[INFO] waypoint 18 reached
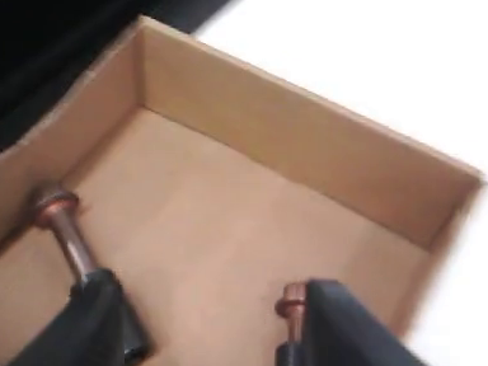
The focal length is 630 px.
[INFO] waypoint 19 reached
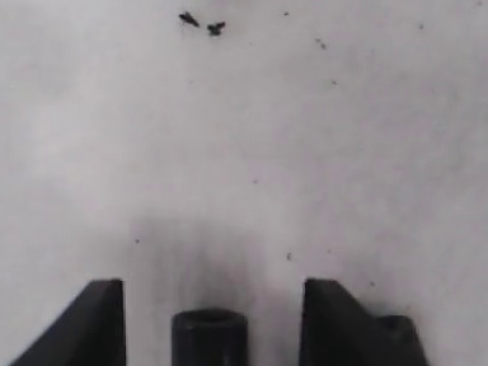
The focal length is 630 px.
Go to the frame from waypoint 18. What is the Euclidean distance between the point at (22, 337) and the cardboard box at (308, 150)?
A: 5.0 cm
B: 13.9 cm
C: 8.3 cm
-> B
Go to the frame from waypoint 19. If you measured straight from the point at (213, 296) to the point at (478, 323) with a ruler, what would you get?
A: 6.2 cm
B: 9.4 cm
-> A
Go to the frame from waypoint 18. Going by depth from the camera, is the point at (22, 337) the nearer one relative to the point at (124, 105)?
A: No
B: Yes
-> B
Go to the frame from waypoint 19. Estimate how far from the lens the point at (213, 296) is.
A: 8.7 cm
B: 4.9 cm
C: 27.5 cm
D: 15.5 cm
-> D
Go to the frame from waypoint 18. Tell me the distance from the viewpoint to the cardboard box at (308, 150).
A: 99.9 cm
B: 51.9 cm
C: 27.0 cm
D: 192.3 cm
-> C
